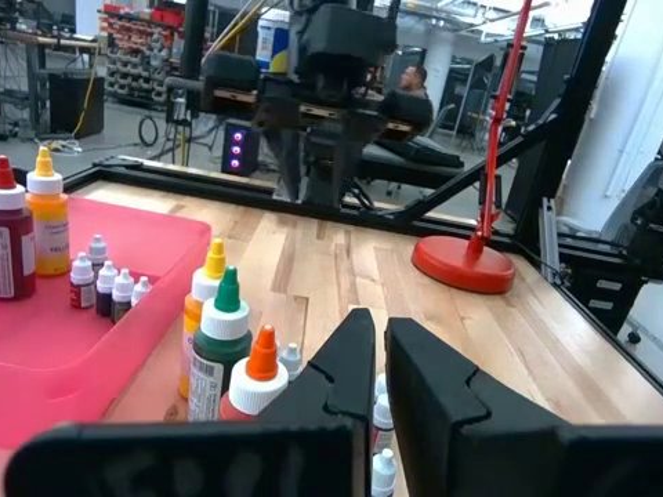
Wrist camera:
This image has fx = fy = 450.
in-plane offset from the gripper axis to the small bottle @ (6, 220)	Left by 289 mm and down by 44 mm
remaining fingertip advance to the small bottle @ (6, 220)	254 mm
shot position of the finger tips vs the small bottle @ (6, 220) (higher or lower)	Lower
